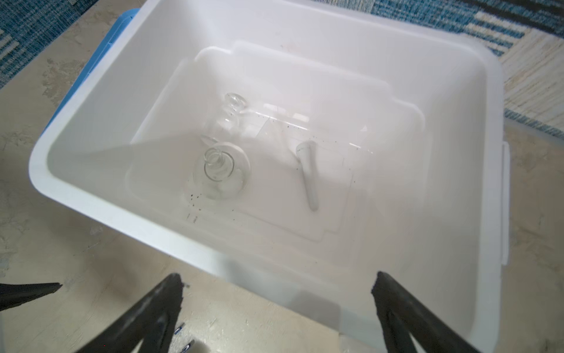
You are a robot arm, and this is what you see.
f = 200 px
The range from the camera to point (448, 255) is 139 mm.
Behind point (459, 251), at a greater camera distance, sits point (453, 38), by 39 mm.
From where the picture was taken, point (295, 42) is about 220 mm away.
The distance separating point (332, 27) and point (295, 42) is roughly 43 mm.
